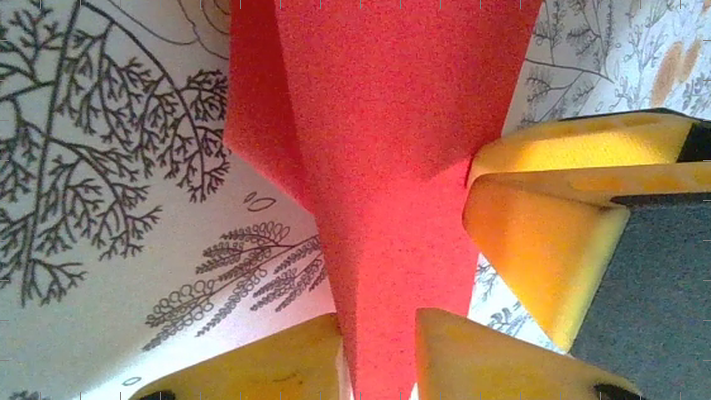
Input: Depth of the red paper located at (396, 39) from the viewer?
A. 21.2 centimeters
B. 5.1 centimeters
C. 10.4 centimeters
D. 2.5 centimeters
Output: C
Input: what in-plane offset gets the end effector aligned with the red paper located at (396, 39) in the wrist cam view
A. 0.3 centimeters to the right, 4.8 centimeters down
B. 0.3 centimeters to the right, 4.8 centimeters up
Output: B
